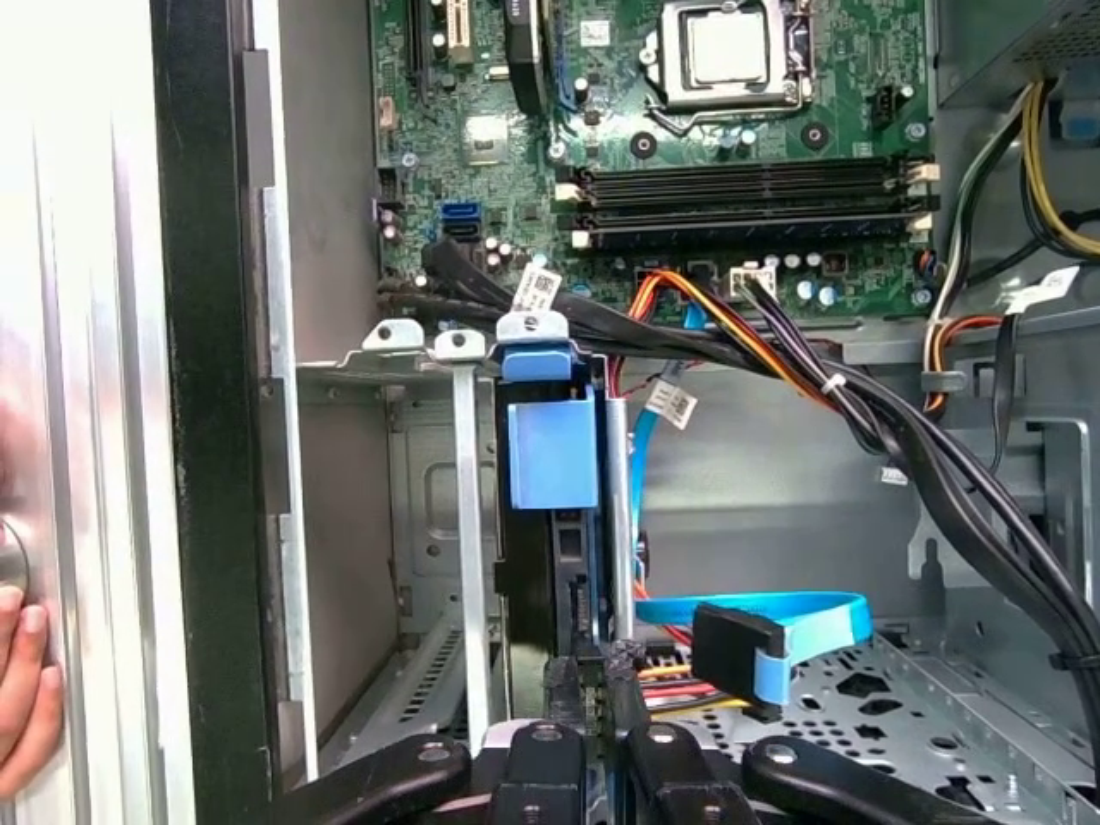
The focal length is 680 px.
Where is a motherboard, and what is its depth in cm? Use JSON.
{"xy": [724, 141], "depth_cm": 29.3}
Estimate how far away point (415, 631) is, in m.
0.318
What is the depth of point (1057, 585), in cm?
19.2
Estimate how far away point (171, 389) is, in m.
0.152
